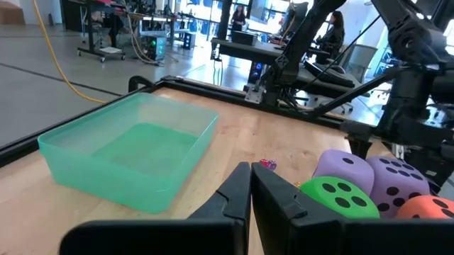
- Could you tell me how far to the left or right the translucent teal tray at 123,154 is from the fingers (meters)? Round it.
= 0.19 left
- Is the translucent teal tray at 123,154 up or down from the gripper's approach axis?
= down
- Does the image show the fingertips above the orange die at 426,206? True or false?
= true
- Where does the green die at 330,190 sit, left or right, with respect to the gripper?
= right
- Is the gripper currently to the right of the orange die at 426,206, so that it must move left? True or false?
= false
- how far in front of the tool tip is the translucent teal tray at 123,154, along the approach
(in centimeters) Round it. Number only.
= 26
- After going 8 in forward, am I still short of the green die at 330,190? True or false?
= false
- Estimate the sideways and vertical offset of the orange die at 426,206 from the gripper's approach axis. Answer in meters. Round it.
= 0.25 right / 0.14 down
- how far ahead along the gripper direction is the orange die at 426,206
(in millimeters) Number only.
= 149
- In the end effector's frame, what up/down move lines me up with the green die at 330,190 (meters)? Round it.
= 0.11 down
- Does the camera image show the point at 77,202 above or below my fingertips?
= below
